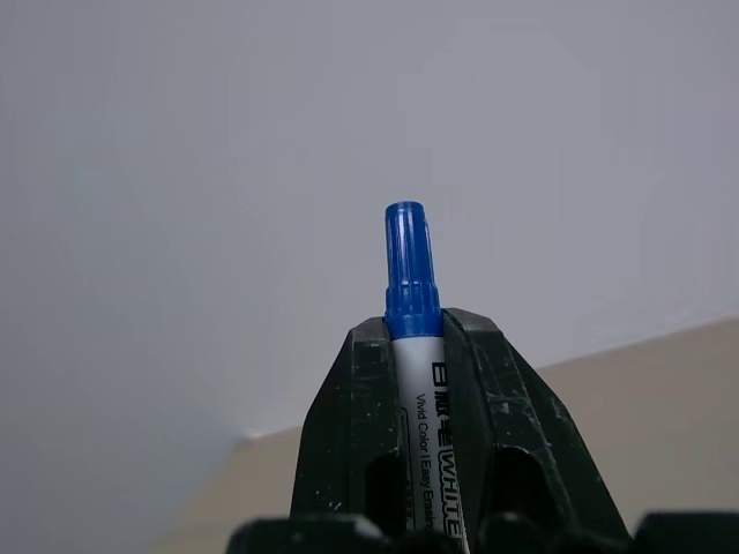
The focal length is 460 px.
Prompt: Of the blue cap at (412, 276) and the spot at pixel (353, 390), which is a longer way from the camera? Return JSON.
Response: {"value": "blue cap at (412, 276)"}

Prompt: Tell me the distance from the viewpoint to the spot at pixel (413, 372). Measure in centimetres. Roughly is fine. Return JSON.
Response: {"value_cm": 9}

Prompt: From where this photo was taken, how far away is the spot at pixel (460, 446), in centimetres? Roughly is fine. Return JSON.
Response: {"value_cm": 7}

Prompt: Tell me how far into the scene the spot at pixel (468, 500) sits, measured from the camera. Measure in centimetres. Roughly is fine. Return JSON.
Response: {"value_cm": 7}

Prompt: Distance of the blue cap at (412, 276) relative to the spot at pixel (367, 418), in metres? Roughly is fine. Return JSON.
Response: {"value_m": 0.04}

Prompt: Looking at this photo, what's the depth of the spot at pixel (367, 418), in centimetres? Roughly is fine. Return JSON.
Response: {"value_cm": 6}

